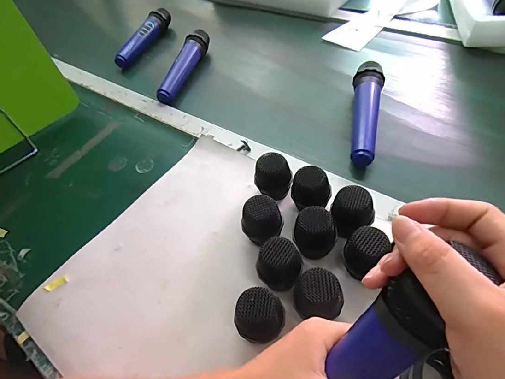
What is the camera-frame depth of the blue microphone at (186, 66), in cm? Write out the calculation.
Edges: (204, 30), (164, 104)
True span across the view ≈ 16.3 cm
Span in pixels = √((204 − 164)² + (104 − 30)²) = 84 px
Focal length ≈ 330 px
Depth = focal length × true span ÷ span in pixels = 330 × 16.3 ÷ 84 = 64.0 cm
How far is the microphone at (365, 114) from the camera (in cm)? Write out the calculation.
Edges: (371, 61), (356, 168)
True span across the view ≈ 16.6 cm
Span in pixels = √((371 − 356)² + (168 − 61)²) = 108 px
Depth = focal length × true span ÷ span in pixels = 330 × 16.6 ÷ 108 = 50.7 cm
